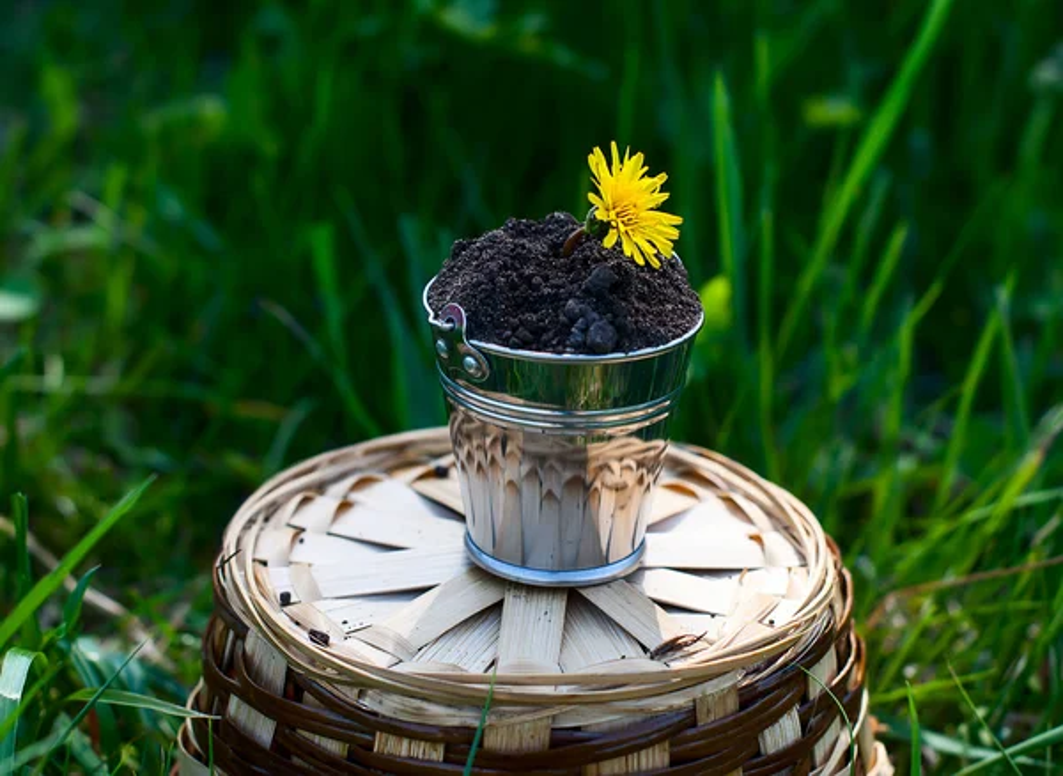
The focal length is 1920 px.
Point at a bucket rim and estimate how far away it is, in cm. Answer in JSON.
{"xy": [567, 356], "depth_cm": 49.1}
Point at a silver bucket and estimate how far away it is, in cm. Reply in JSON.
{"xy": [555, 452], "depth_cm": 51.5}
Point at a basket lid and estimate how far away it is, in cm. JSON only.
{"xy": [516, 642], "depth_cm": 50.6}
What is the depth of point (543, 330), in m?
0.50
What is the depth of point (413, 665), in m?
0.50
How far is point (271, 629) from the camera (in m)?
0.51
